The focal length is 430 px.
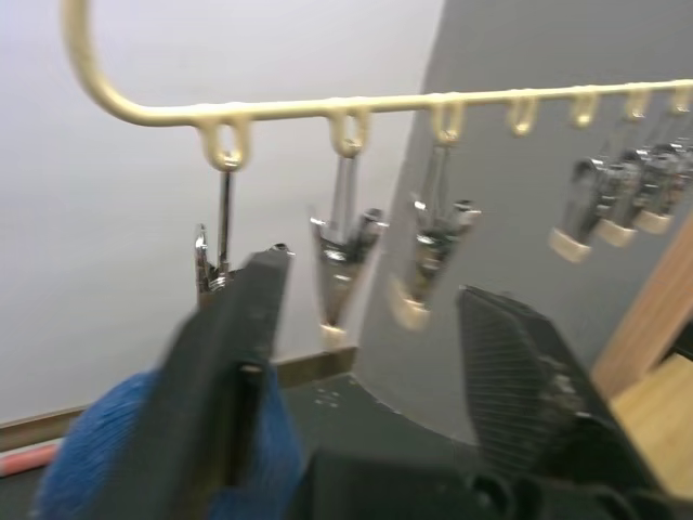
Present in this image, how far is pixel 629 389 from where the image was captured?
38.9 centimetres

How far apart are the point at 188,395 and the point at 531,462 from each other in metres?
0.05

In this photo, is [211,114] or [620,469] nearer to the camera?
[620,469]

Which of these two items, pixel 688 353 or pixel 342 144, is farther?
pixel 688 353

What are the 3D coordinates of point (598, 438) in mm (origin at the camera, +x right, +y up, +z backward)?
(38, -26, -62)

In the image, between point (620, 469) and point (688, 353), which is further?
point (688, 353)

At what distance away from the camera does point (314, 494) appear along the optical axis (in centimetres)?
4.3

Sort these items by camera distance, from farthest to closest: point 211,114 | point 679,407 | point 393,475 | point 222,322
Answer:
point 679,407
point 211,114
point 222,322
point 393,475

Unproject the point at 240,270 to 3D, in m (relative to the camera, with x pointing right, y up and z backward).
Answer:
(-0.022, -0.002, -0.088)

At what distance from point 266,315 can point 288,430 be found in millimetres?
25

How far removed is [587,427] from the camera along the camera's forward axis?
63 millimetres

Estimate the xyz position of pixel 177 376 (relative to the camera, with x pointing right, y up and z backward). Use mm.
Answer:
(-23, -16, -57)

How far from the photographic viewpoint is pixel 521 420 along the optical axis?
2.82 inches

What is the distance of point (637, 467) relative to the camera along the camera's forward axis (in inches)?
2.26

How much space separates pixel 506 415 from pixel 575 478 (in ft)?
0.05

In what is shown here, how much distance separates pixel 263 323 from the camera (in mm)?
72

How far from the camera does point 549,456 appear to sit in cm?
6.5

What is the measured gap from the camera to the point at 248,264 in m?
0.09

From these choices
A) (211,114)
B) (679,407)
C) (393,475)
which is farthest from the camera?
(679,407)

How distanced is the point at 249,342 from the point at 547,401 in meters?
0.05

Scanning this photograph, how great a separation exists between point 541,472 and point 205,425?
5.2 centimetres

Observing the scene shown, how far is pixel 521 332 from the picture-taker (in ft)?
0.26
